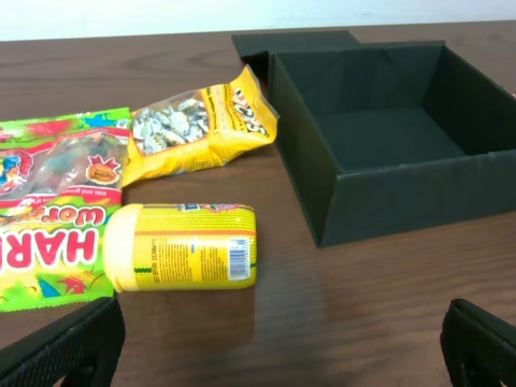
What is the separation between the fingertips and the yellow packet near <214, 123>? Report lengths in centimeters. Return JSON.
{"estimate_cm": 26}
